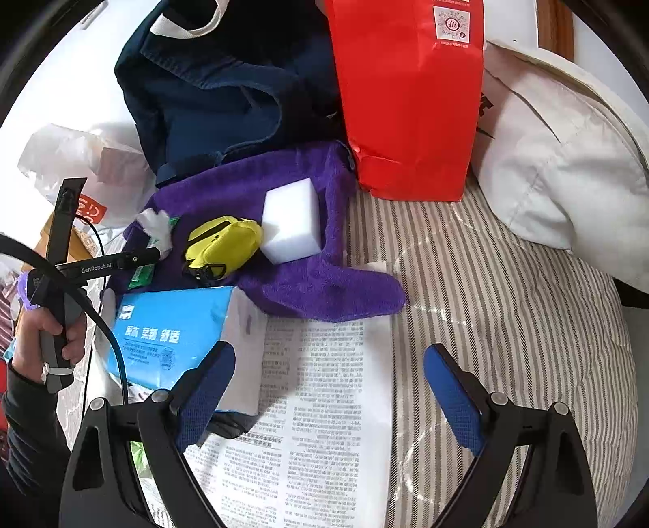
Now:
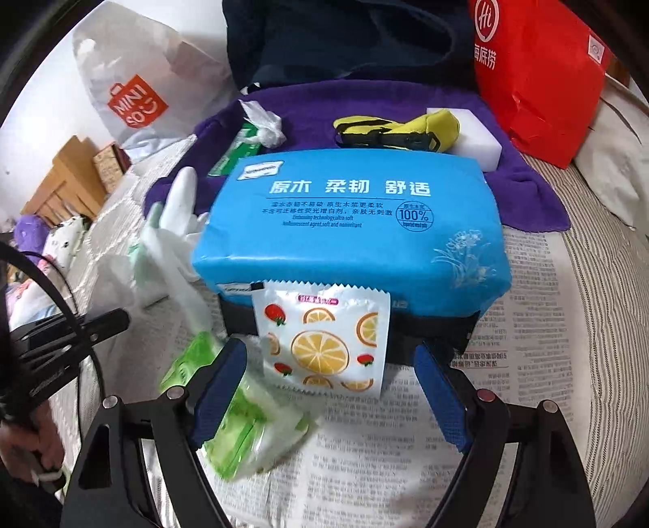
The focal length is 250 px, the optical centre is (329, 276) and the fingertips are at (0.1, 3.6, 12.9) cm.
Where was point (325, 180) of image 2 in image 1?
[143, 328]
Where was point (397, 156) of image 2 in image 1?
[183, 299]
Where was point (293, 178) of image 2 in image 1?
[134, 323]
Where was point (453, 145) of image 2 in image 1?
[261, 247]
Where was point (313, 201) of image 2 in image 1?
[137, 344]
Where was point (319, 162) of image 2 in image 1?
[148, 306]
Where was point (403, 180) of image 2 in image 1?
[170, 328]
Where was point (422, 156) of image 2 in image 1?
[197, 296]
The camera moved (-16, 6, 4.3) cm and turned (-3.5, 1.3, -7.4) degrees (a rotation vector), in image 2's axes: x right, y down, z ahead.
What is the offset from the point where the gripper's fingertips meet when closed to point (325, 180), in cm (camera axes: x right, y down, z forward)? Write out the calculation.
In image 1: (143, 328)
Lens distortion: too large to triangulate
Estimated depth ≈ 11.7 cm
Right of the camera ≈ -0.2 cm
Down from the camera ≈ -4.7 cm
Offset = (right, down, depth) - fingertips = (-0.2, -4.7, 11.7) - (0.1, 3.6, 12.9) = (-0.3, -8.3, -1.2) cm
If I closed now, would that point be between the fingertips? no
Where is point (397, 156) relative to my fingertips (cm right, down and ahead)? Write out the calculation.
In image 1: (183, 299)
Lens distortion: too large to triangulate
Estimated depth ≈ 12.1 cm
Right of the camera ≈ 3.7 cm
Down from the camera ≈ -6.5 cm
Offset = (right, down, depth) - fingertips = (3.7, -6.5, 12.1) - (0.1, 3.6, 12.9) = (3.6, -10.1, -0.8) cm
If I closed now, would that point be between the fingertips? no
